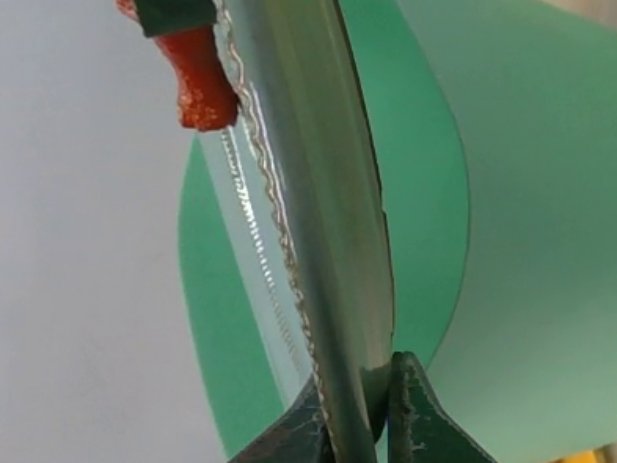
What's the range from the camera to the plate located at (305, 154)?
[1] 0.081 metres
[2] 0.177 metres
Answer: [1] 0.081 metres
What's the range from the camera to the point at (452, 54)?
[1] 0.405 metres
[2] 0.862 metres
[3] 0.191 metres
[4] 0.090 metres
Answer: [3] 0.191 metres
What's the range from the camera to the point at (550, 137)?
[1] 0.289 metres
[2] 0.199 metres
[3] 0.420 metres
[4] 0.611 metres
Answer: [2] 0.199 metres
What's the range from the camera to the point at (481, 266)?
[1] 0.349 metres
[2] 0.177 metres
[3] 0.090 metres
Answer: [2] 0.177 metres
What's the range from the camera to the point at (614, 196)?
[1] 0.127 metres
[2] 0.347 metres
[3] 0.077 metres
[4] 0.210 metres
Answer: [4] 0.210 metres
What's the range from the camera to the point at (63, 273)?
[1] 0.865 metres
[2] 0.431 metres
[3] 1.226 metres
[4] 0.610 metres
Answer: [4] 0.610 metres
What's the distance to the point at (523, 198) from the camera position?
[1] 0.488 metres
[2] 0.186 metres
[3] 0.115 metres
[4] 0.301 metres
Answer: [2] 0.186 metres
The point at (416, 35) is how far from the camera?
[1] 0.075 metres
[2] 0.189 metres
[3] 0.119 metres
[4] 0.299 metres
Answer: [2] 0.189 metres
